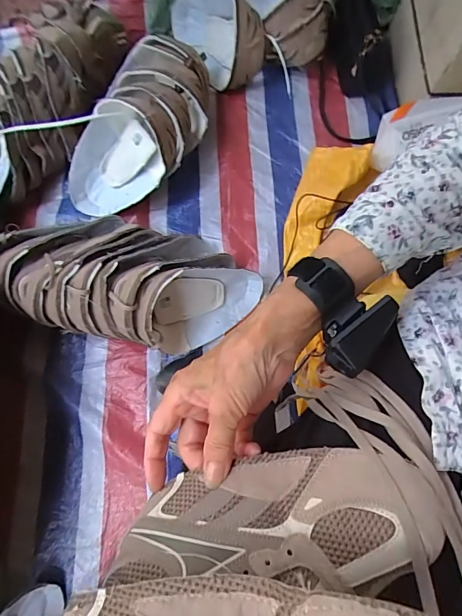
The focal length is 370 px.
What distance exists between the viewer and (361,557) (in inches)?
9.04

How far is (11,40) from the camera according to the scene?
86.9cm

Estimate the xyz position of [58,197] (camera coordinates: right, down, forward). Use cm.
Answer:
(-37.3, -23.8, 80.5)

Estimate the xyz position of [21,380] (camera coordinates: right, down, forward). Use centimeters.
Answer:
(-40.1, 13.9, 71.3)

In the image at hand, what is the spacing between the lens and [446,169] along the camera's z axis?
0.914 ft

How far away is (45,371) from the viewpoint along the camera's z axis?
0.726 metres

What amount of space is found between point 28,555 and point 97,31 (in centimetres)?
97.8

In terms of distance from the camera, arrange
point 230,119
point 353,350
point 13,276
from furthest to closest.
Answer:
1. point 230,119
2. point 13,276
3. point 353,350

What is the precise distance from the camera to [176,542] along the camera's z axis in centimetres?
25.1

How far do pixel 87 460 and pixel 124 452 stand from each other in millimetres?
73

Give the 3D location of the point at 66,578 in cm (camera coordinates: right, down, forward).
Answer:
(-28.6, 46.9, 64.6)

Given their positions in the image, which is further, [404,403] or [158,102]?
[158,102]

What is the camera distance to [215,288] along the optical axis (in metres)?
0.713

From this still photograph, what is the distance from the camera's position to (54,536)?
66.6cm

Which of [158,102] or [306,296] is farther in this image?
[158,102]

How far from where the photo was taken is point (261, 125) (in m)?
0.853

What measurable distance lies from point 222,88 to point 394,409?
0.832m

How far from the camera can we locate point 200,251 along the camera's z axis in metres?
0.762

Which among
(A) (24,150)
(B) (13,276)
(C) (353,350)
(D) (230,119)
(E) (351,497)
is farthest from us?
(D) (230,119)

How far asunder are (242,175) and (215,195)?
0.075 meters

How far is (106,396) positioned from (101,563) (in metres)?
0.286

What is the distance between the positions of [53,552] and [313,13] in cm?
115.3
